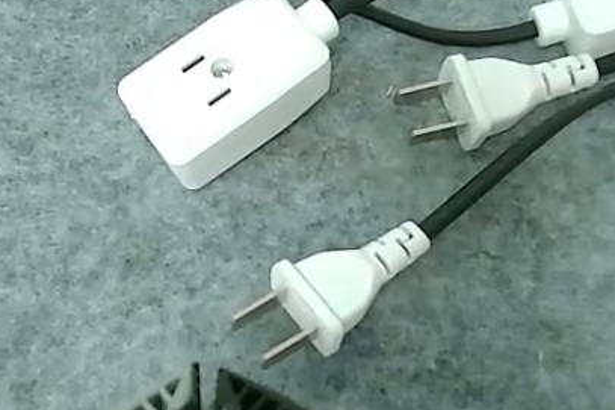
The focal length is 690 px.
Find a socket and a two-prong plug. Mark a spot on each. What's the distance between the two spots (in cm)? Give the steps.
Socket: pixel (228, 85), depth ≈ 15.0 cm
Two-prong plug: pixel (325, 297), depth ≈ 14.2 cm
Gap across the image ≈ 5.0 cm
Depth gap = 15.0 − 14.2 = 0.8 cm
Straight-line distance = √(gap across the image² + depth gap²) = √(5.0² + 0.8²) = 5.1 cm
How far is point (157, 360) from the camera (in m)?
0.149
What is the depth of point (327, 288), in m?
0.143
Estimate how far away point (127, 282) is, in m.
0.153
